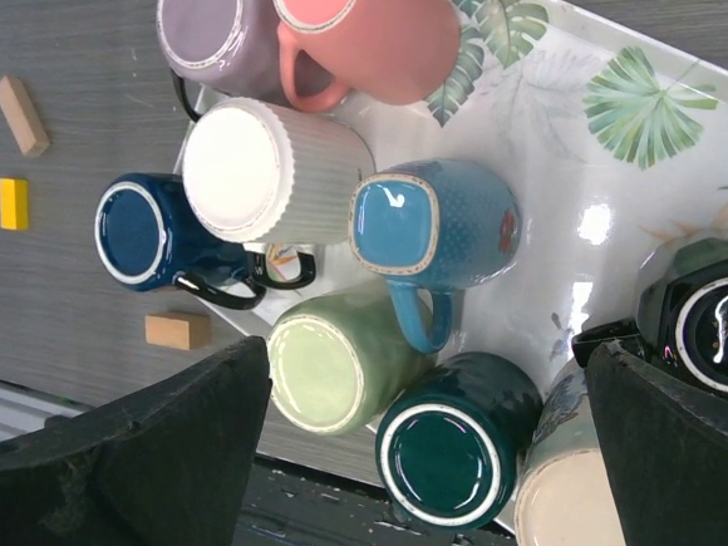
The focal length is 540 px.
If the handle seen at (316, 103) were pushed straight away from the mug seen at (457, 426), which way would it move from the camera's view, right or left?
left
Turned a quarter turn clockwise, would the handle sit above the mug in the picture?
yes
